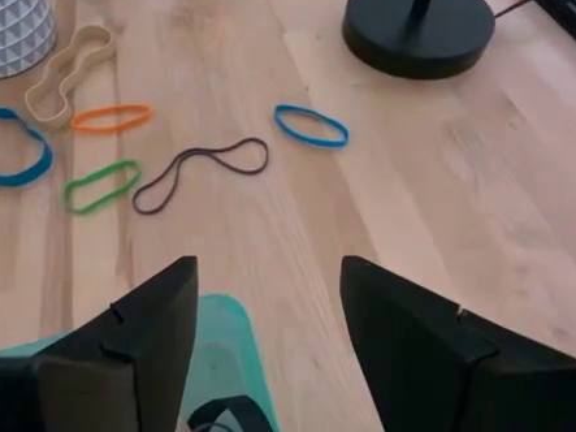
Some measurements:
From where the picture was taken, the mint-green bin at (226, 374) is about 28.0 centimetres away.
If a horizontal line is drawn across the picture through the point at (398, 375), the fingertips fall above it.
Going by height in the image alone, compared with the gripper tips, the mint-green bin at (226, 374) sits lower.
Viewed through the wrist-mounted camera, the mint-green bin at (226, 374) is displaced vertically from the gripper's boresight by 15.1 centimetres down.
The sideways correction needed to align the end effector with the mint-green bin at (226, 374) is 1.1 centimetres left.
